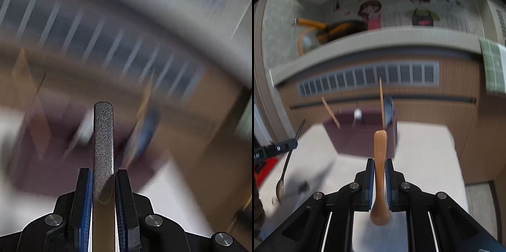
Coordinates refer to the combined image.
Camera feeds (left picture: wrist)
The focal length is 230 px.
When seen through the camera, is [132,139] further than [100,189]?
Yes

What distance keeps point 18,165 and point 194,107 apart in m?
0.400

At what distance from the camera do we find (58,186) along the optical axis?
27.2cm

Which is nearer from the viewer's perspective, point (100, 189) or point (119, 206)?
point (119, 206)

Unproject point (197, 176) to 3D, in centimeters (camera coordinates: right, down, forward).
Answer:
(22.9, 16.0, 69.1)

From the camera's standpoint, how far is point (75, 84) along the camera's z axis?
393 mm

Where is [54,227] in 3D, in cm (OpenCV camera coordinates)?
(-2.6, 3.8, 7.6)

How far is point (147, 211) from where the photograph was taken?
0.305 feet

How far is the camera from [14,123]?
379mm

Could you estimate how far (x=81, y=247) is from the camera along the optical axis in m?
0.073

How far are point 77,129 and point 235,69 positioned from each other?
369 millimetres

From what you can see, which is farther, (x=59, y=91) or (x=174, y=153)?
(x=174, y=153)

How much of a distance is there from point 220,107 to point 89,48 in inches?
14.24

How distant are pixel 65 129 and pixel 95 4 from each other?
0.200 m

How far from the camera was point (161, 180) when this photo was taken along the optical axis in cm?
48.3

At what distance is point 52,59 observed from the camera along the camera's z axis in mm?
352

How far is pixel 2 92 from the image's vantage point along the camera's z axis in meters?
0.355
